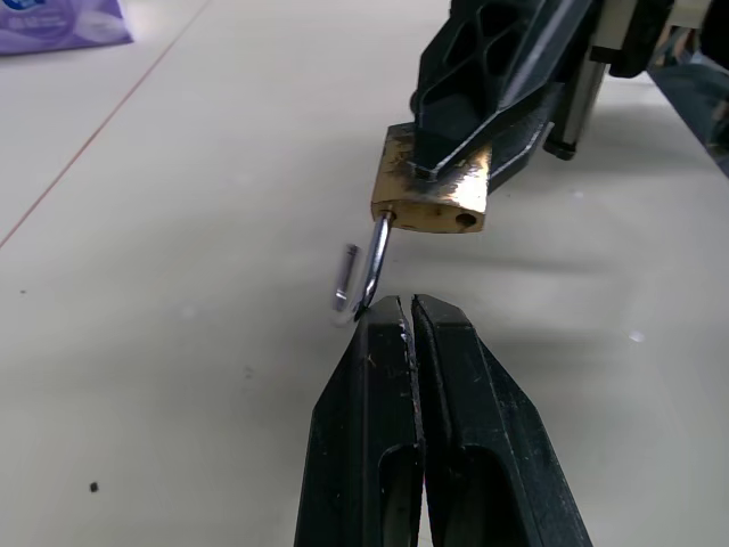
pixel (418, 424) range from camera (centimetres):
6
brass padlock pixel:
(429, 194)
